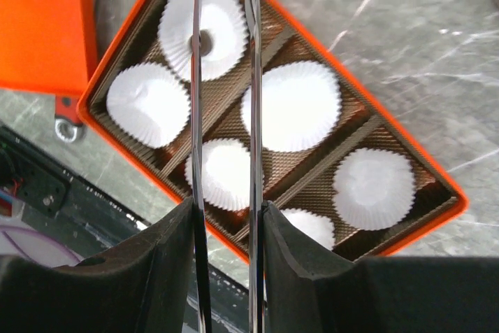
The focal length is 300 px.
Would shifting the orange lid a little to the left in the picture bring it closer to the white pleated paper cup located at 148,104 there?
no
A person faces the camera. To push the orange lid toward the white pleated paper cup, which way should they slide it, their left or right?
left
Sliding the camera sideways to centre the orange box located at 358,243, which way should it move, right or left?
right
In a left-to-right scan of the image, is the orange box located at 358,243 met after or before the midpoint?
after
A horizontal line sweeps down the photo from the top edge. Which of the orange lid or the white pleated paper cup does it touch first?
the orange lid
